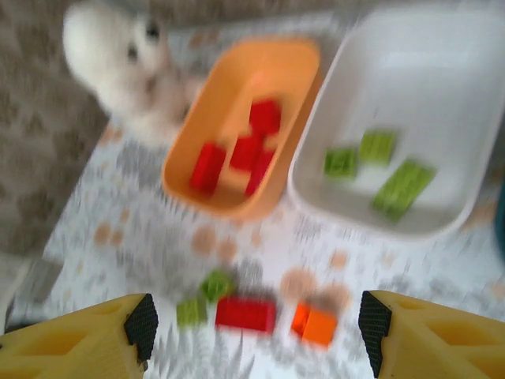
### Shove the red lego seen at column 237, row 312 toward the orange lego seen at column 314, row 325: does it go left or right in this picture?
Right

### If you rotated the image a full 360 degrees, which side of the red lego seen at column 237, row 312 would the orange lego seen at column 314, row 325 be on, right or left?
Right

